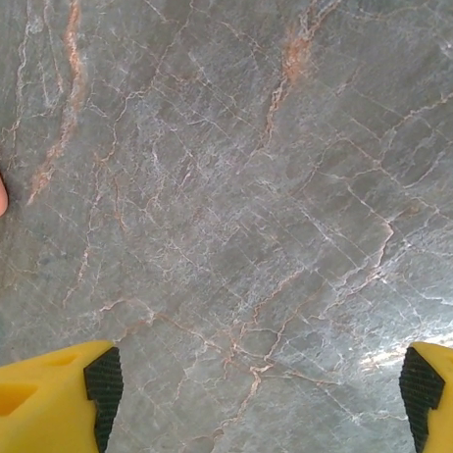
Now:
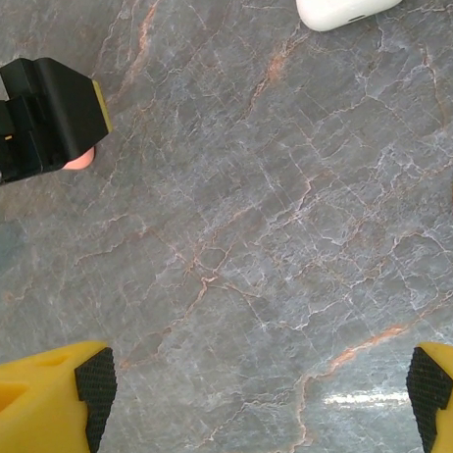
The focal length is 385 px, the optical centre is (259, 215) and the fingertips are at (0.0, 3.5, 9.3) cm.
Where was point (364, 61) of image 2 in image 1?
out of view
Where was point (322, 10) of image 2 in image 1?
out of view
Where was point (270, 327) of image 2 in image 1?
[365, 420]
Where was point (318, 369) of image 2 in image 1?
out of view
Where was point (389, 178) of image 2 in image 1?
out of view
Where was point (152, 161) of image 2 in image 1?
[137, 227]
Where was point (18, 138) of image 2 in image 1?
out of view
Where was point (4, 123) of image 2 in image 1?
out of view
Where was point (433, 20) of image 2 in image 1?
out of view
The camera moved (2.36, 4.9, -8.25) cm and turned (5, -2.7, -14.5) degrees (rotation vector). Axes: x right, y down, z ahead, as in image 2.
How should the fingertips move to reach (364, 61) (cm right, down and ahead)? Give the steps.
In image 1: out of view, so can't triangulate
Depth by eye ~ 20.4 cm
Right of the camera = (x - centre x) * depth / focal length = (364 - 259) * 20.4 / 385 = 5.6 cm
Down from the camera = (y - centre y) * depth / focal length = (61 - 215) * 20.4 / 385 = -8.2 cm
Offset = (right, down, depth) - fingertips = (5.6, -8.2, 20.4) - (0.0, 3.5, 9.3) = (5.6, -11.7, 11.1) cm
Between the fingers? no
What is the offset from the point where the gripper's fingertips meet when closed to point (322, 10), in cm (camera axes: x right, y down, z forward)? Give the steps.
In image 1: out of view, so can't triangulate
Depth by eye ~ 19.5 cm
Right of the camera = (x - centre x) * depth / focal length = (322 - 259) * 19.5 / 385 = 3.2 cm
Down from the camera = (y - centre y) * depth / focal length = (10 - 215) * 19.5 / 385 = -10.4 cm
Offset = (right, down, depth) - fingertips = (3.2, -10.4, 19.5) - (0.0, 3.5, 9.3) = (3.2, -13.9, 10.2) cm
Between the fingers? no
